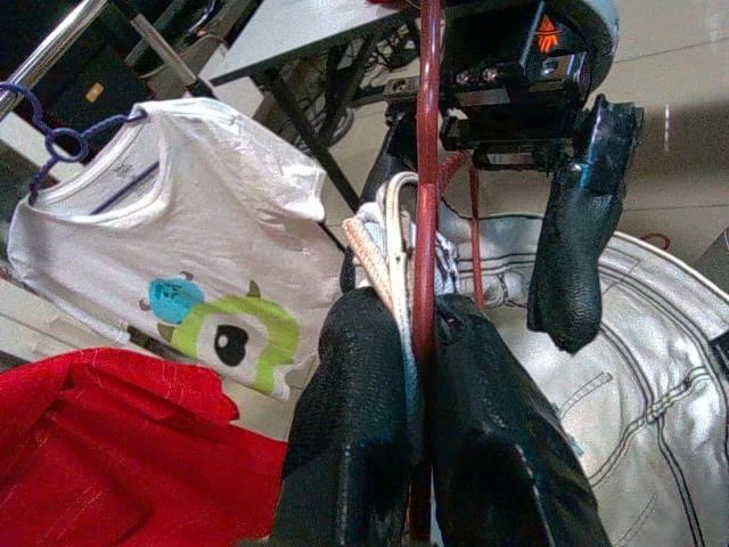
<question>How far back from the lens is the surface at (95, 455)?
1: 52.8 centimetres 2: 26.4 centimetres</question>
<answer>1</answer>
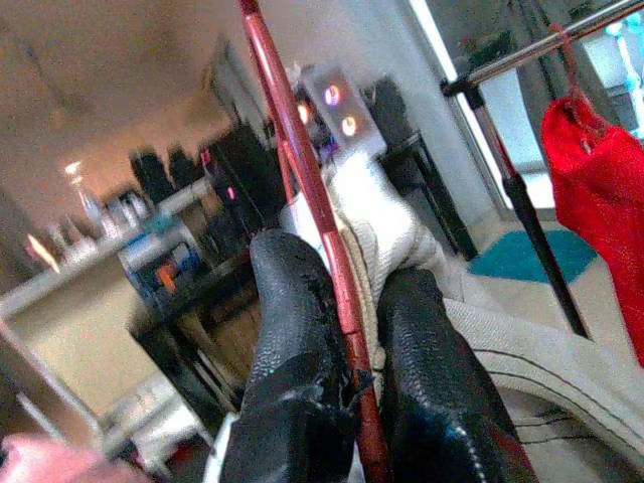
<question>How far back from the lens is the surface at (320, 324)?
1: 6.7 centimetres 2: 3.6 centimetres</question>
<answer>1</answer>
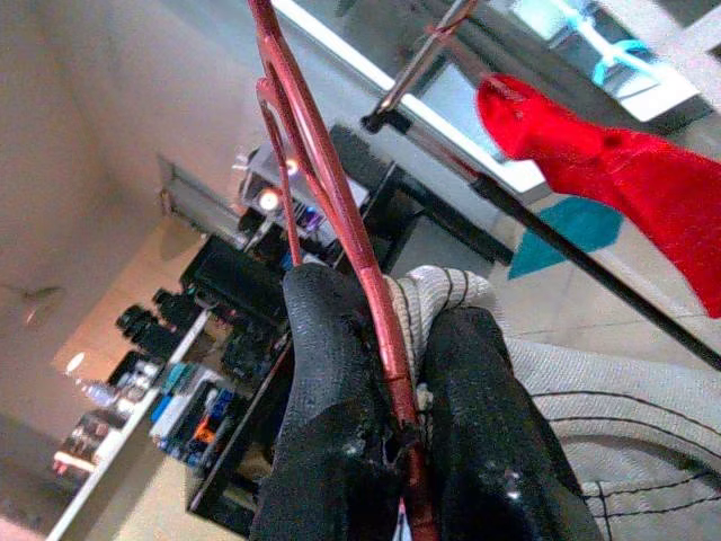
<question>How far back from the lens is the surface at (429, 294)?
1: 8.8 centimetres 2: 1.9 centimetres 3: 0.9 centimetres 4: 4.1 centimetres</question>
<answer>1</answer>
